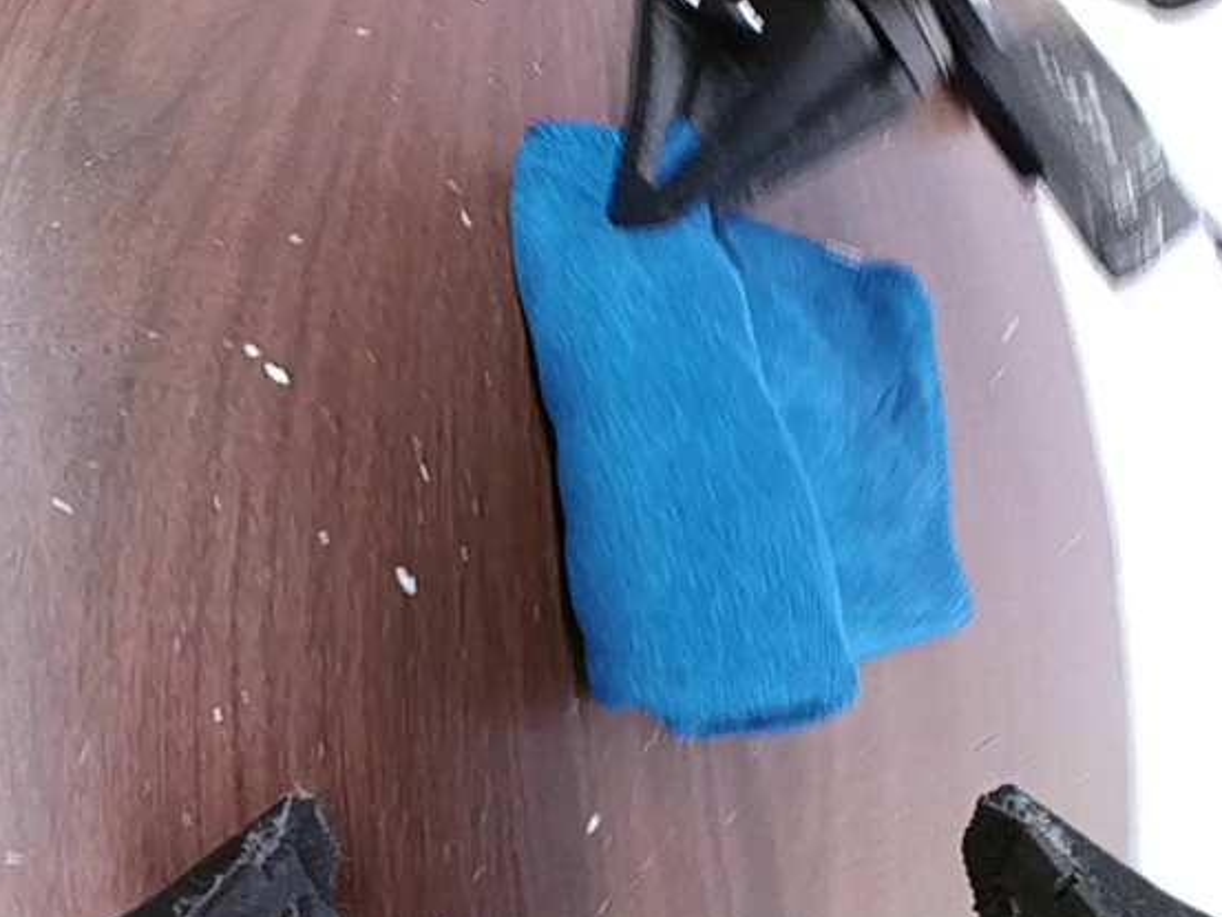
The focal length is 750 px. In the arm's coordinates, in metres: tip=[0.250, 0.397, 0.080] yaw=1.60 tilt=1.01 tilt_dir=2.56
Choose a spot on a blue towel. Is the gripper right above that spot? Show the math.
Blue towel: at (745, 405)
Going straight down, the gripper lands at: (431, 798)
Error right in the picture ≈ 0.034 m
Error up in the picture ≈ 0.077 m
Picture right, in the arm's axes = (cos(yaw), sin(yaw)) = (cos(1.60), sin(1.60)) = (-0.029, 1.000)
Picture up, in the arm's axes = (-sin(yaw), cos(yaw)) = (-1.000, -0.029)
Move = error right × picture right + error up × picture up = 0.034 × (-0.029, 1.000) + 0.077 × (-1.000, -0.029) = (-0.078, 0.032) m
Target = tip + move = (0.250, 0.397) + (-0.078, 0.032) = (0.172, 0.429) m
Length of the move = √((-0.078)² + 0.032²) = 0.084 m
Lined up (within 0.02 m)? 0.084 ≥ 0.02, so no
